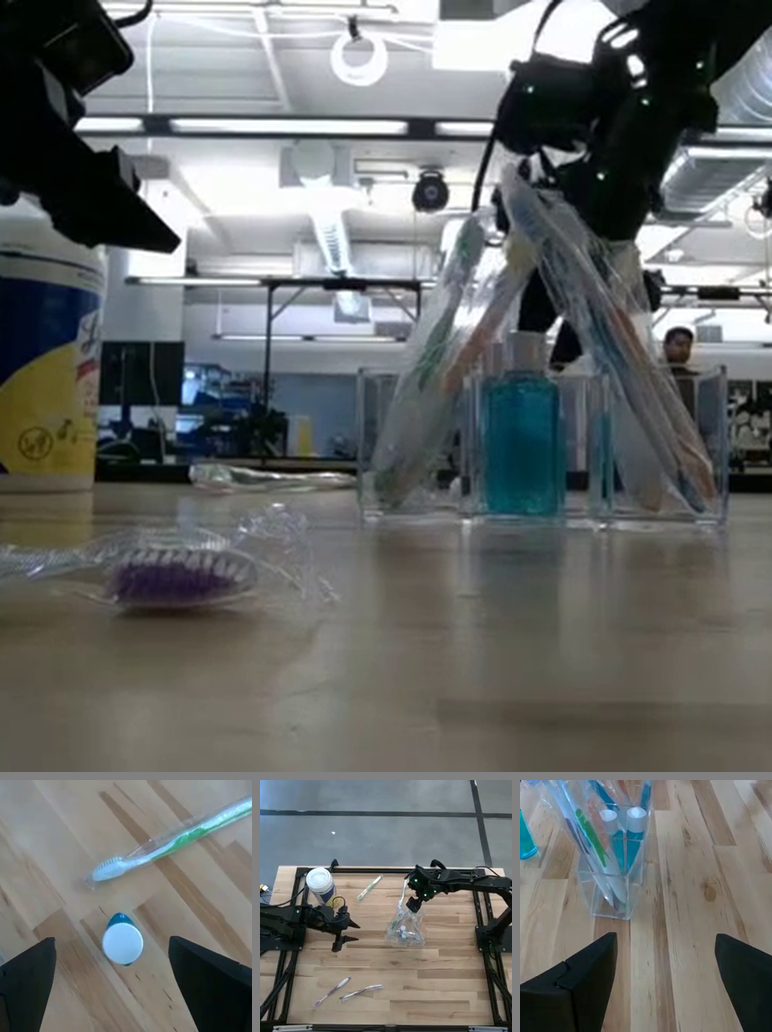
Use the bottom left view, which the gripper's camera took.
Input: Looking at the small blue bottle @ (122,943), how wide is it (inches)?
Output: about 0.9 inches
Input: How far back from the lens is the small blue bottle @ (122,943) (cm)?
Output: about 12.4 centimetres
